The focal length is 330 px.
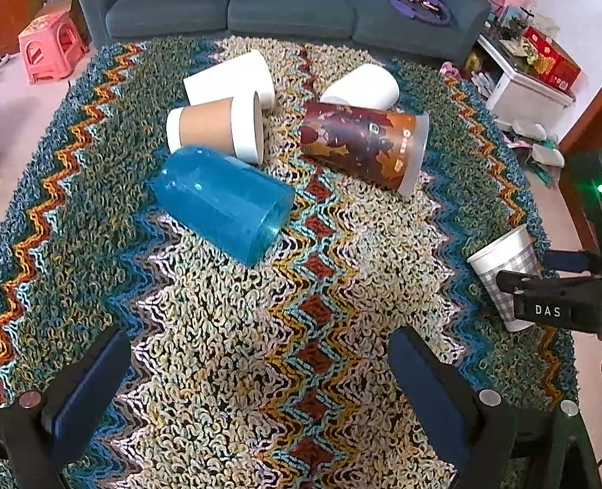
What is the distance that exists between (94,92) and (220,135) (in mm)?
246

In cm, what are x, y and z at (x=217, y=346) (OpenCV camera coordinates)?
(-6.1, 7.7, 23.1)

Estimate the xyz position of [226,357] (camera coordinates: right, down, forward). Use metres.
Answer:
(-0.053, 0.085, 0.228)

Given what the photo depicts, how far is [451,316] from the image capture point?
0.913 feet

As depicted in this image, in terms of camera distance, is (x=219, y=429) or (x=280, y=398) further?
(x=280, y=398)

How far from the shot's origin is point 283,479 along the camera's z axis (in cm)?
19.3

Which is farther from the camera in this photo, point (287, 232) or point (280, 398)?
point (287, 232)

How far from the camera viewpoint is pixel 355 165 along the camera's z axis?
0.29 m

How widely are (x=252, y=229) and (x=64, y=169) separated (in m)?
0.24

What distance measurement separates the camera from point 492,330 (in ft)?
0.91

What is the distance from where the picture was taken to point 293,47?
0.44 m

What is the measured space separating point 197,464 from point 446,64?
1.77 meters

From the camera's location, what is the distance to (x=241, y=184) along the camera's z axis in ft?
0.75

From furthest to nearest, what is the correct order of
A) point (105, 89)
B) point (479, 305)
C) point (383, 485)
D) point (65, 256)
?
point (105, 89), point (479, 305), point (65, 256), point (383, 485)

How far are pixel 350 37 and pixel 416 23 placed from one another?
35.0 cm

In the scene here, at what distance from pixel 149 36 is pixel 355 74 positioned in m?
1.32

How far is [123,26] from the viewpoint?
1069 mm

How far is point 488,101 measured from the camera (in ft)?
4.65

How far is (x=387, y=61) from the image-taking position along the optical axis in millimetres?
470

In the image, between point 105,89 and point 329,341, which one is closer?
point 329,341

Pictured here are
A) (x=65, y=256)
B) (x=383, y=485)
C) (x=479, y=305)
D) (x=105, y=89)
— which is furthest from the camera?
(x=105, y=89)

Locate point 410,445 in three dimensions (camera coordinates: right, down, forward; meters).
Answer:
(0.094, 0.162, 0.218)

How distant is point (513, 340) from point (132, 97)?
52.0 centimetres
